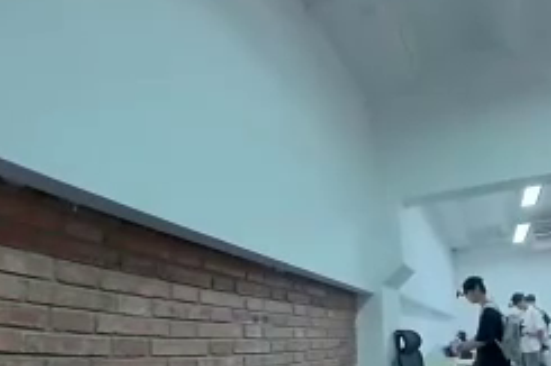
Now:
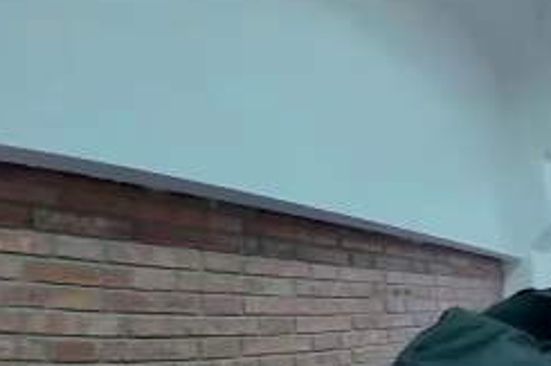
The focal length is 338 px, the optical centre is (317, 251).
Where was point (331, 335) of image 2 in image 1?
[188, 359]
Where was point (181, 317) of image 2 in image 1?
[26, 332]
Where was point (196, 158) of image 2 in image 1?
[66, 157]
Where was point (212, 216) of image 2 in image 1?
[72, 222]
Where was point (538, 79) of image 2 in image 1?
[407, 134]
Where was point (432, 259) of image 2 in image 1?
[292, 288]
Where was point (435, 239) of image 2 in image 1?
[296, 269]
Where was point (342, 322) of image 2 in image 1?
[200, 346]
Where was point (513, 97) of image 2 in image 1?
[383, 147]
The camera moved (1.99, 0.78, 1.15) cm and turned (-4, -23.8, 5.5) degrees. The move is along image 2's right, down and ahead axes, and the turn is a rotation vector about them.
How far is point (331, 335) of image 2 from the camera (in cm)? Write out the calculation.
Match in image 1: (188, 359)
Lens distortion: too large to triangulate
Depth ≈ 110.4 cm
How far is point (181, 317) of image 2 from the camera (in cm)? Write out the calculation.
Match in image 1: (26, 332)
Lens distortion: too large to triangulate
Depth ≈ 81.8 cm
